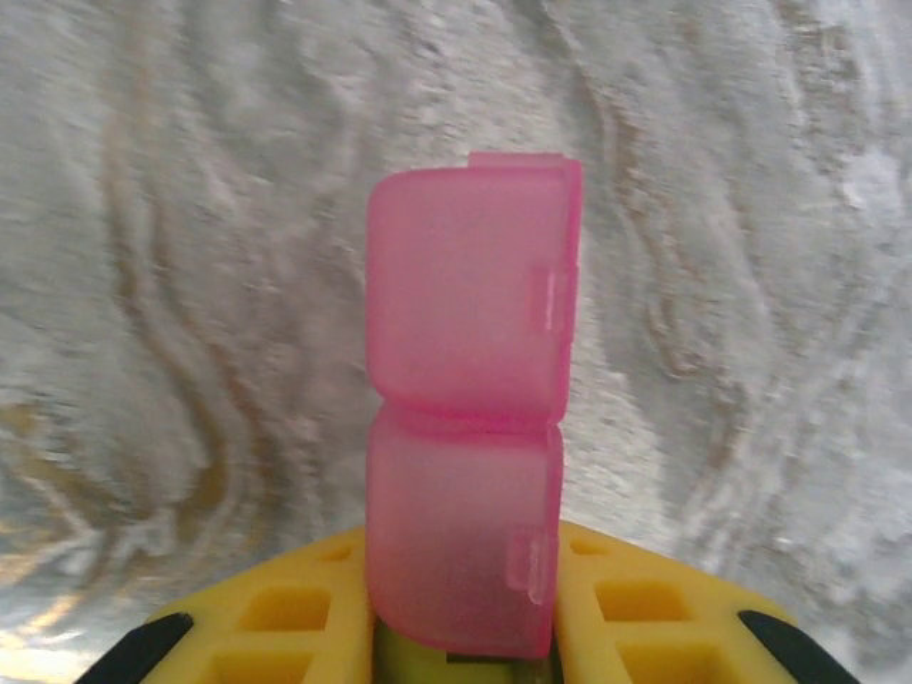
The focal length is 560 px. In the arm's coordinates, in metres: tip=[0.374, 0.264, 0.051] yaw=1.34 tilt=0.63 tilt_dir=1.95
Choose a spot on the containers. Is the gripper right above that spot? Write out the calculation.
Containers: pixel (463, 428)
Going straight down, the gripper lands at: (385, 492)
Error right in the image ≈ -0.013 m, ignoring height (the point only appears right of the landing spot because of the viewpoint)
Error up in the image ≈ 0.029 m
Image right, in the arm's axes = (cos(yaw), sin(yaw)) = (cos(1.34), sin(1.34)) = (0.229, 0.973)
Image up, in the arm's axes = (-sin(yaw), cos(yaw)) = (-0.973, 0.229)
Move = error right × image right + error up × image up = -0.013 × (0.229, 0.973) + 0.029 × (-0.973, 0.229) = (-0.031, -0.006) m
New position = tip + move = (0.374, 0.264) + (-0.031, -0.006) = (0.343, 0.258) m
Distance to move = √((-0.031)² + (-0.006)²) = 0.032 m
Lined up (within 0.02 m)? 0.032 ≥ 0.02, so no
